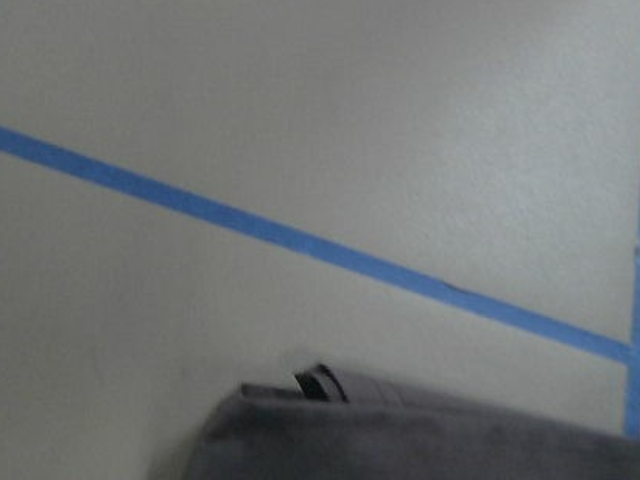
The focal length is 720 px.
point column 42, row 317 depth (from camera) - 0.285m
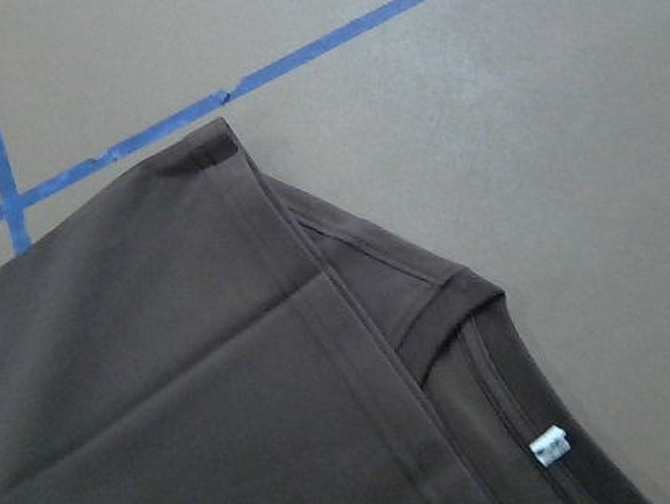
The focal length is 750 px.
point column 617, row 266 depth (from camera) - 0.314m
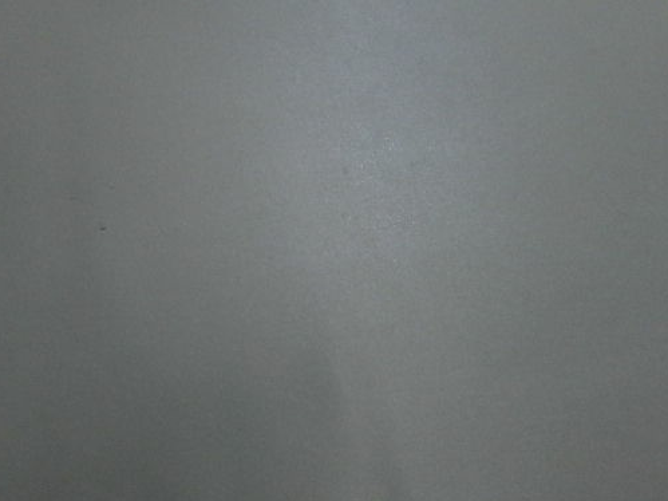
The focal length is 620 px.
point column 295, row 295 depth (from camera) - 0.283m
